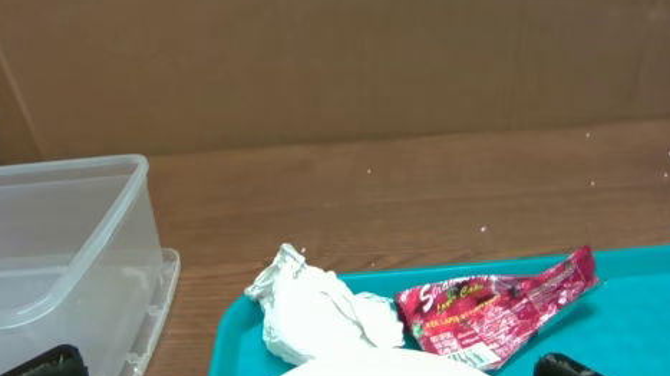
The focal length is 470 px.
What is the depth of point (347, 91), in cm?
58.6
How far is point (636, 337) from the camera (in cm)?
29.4
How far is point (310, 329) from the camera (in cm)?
28.7
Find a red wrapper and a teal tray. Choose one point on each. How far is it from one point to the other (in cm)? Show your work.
Red wrapper: pixel (474, 317), depth ≈ 30.3 cm
Teal tray: pixel (664, 329), depth ≈ 29.7 cm
Offset in the image plane ≈ 12.2 cm
Depth offset = 30.3 - 29.7 = 0.6 cm
Distance = √(offset in the image plane² + depth offset²) = √(12.2² + 0.6²) = 12.2 cm
